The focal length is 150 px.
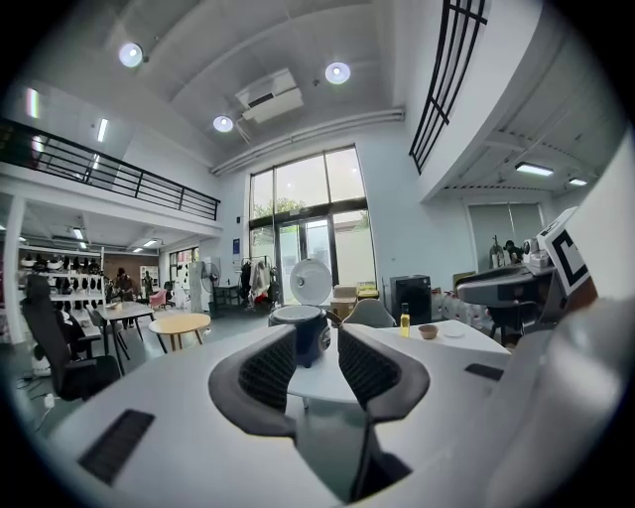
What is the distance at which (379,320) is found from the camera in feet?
5.070

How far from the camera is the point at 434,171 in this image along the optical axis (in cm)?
229.2

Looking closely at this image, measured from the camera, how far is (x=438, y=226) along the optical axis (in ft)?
10.656

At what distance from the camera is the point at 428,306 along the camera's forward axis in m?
2.329

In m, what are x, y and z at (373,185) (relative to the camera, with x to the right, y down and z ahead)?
(1.578, -1.872, 3.859)

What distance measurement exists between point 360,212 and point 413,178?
1.794 meters

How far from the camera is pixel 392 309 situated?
2.691 m

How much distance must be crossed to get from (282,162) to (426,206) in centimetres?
497.6

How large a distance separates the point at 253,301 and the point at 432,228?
5.384m

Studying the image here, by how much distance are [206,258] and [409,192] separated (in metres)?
7.090

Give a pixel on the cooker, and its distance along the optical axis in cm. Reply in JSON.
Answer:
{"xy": [301, 332], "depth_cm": 62.5}

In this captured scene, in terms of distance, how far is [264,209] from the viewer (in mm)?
5213

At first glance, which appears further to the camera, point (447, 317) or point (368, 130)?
point (368, 130)

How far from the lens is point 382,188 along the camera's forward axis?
377.4 cm

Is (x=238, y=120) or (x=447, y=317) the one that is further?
(x=238, y=120)

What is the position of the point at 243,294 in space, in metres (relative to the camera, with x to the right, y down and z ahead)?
(-2.338, 1.342, 4.495)

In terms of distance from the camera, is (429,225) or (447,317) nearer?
(447,317)

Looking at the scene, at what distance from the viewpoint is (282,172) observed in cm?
516.7
